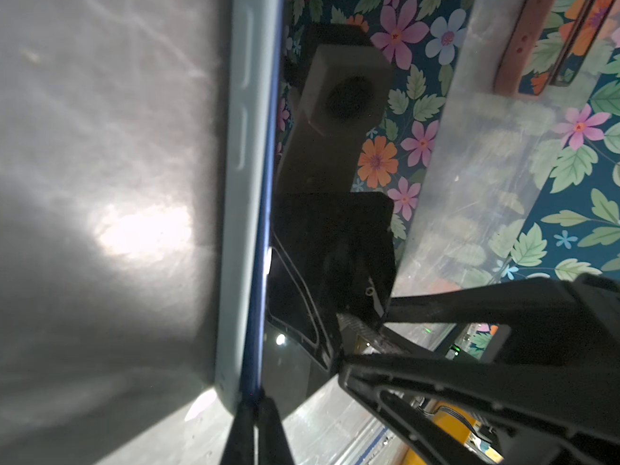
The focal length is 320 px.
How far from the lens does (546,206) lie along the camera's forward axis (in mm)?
635

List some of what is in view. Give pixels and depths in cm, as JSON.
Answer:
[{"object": "case", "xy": [240, 145], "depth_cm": 6.2}]

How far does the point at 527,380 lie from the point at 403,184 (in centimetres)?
6.7

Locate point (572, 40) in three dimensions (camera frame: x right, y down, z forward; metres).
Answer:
(0.147, -0.102, 0.211)

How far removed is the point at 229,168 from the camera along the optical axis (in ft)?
0.214

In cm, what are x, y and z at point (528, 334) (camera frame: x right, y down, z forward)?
(8.4, 3.8, 14.1)

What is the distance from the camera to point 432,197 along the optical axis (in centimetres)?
17.8

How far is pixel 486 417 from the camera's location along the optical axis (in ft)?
0.346

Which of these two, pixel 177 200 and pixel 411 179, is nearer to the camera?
pixel 177 200

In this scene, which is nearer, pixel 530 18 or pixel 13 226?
pixel 13 226

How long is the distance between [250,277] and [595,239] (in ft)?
2.343

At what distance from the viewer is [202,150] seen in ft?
0.193

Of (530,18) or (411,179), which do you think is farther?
(530,18)

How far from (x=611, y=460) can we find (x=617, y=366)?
3.4 cm

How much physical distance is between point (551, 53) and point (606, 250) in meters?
0.550

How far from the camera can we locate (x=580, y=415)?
97mm

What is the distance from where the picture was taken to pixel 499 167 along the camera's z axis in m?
0.270

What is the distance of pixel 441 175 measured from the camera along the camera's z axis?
0.174 metres
